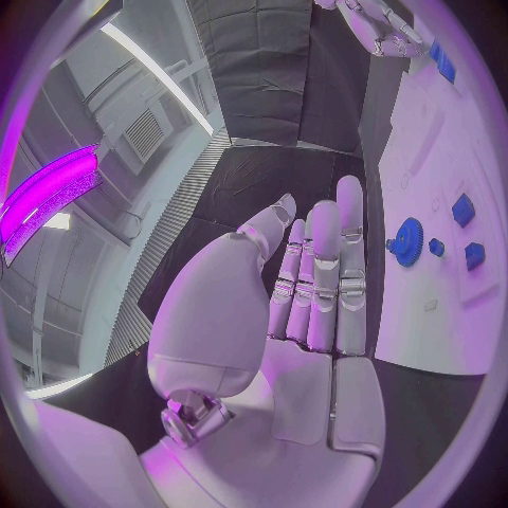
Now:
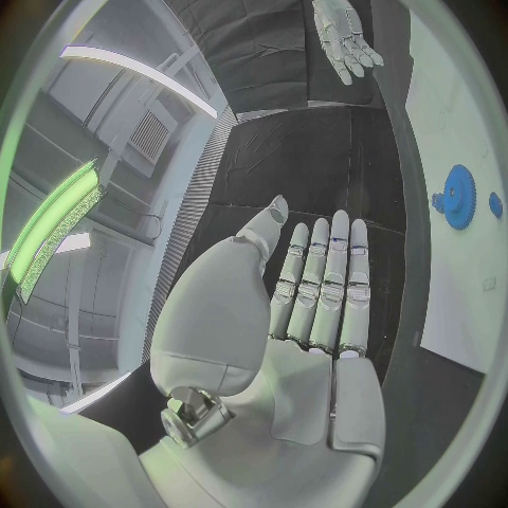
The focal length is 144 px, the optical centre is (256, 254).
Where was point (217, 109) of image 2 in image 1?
[213, 127]
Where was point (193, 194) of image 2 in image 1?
[177, 203]
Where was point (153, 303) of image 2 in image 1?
[123, 305]
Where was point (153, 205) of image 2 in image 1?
[136, 204]
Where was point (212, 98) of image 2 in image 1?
[210, 115]
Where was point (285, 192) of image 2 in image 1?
hidden
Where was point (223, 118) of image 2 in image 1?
[218, 137]
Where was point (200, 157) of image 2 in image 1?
[190, 169]
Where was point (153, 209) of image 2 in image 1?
[135, 208]
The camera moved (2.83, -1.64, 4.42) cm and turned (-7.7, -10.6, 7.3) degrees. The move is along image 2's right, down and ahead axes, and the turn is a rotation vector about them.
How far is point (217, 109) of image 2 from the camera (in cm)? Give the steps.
Same point in image 1: (213, 127)
Lens distortion: too large to triangulate
Depth by eye ≈ 152.6 cm
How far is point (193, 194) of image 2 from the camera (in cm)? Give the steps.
Same point in image 1: (177, 203)
Lens distortion: too large to triangulate
Depth by eye ≈ 129.2 cm
